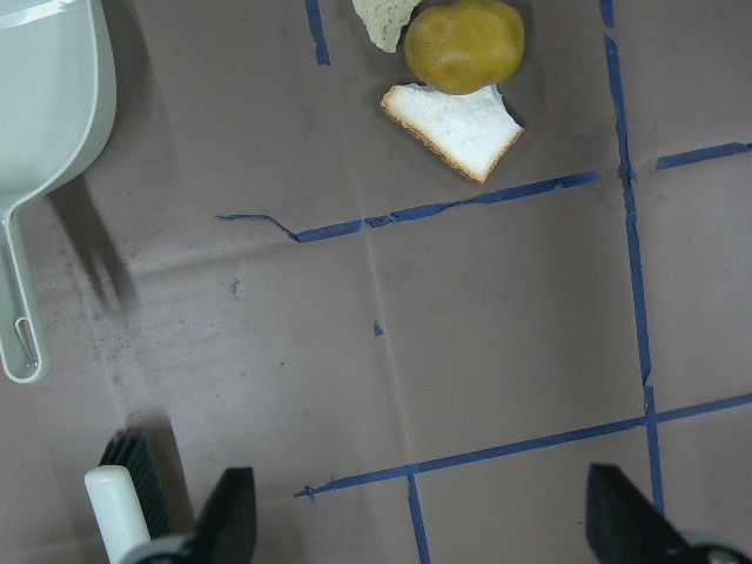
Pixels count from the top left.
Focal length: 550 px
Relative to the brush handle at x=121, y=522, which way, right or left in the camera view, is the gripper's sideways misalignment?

Right

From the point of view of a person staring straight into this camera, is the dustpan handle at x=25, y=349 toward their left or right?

Right

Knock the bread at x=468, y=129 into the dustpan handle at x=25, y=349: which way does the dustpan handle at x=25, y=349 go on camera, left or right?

Left

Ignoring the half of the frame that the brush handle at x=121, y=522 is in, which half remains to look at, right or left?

Right

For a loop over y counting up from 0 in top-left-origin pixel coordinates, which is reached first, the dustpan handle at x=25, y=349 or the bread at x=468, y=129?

The bread

